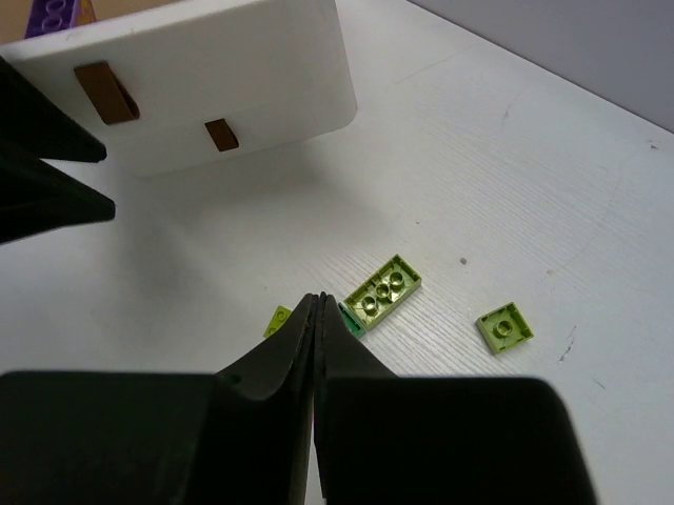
Input: Is the camera more than 60 cm away from the spot at column 588, row 450?
Output: no
Input: What's the distance between the spot at column 106, row 73 and the spot at column 294, row 447, in centimeters?
Output: 24.0
Input: Check: the spot at column 106, row 73 nearer than 11 cm to camera?
Output: no
Input: Can you tell how far the spot at column 160, row 399 is from the camera, in centimeters?
Output: 3.2
Input: State how much farther from the camera the spot at column 478, row 54 is than the spot at column 294, row 447. Give it in centimeters.
Output: 37.7
Input: Looking at this photo, what's the depth of the spot at column 622, row 280, in centimeters?
Output: 34.7
